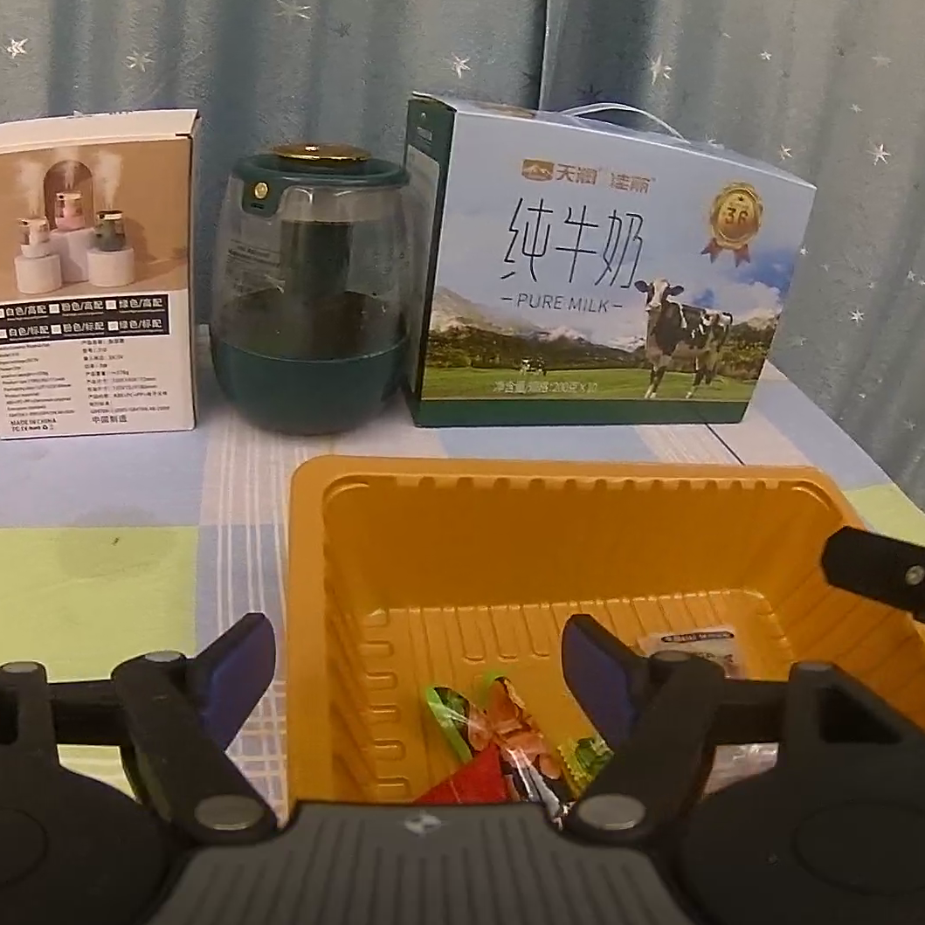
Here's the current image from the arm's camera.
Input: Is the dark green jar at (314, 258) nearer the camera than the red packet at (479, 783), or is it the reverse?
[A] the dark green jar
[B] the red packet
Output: [B] the red packet
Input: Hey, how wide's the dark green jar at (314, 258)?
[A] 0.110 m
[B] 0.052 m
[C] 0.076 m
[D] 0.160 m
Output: [A] 0.110 m
